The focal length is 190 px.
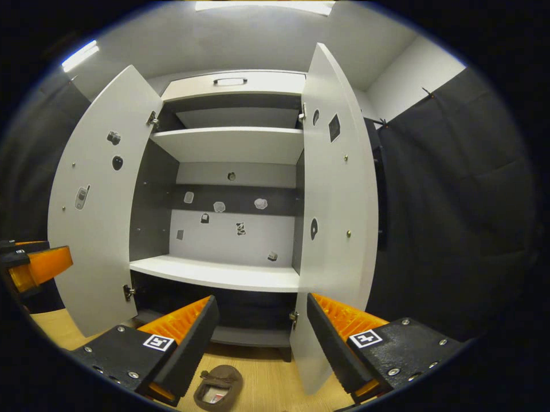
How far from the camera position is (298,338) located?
0.974ft

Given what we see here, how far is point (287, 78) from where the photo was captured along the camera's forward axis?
0.50m

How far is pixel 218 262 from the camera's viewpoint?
0.65 metres

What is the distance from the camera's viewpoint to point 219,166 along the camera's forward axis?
73.9cm

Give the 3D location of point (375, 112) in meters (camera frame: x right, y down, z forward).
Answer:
(1.198, -1.234, 1.638)

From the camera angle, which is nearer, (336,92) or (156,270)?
(336,92)

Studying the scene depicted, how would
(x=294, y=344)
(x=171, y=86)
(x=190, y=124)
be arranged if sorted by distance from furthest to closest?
(x=190, y=124) → (x=171, y=86) → (x=294, y=344)

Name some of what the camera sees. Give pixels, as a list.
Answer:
- floor (264, 381)

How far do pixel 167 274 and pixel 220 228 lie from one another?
1.086 ft

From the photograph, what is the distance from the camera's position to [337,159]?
0.769 ft

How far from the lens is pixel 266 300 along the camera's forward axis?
64.7 cm

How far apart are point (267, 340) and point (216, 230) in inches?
19.47

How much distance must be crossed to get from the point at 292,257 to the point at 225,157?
1.727ft

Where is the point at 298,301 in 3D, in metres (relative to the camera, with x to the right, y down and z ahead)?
(0.057, 0.241, 0.356)

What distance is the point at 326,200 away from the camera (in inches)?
10.79

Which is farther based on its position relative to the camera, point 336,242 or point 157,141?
point 157,141

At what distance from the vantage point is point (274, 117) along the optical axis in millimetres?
649

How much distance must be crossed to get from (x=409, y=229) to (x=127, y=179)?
121.4 cm
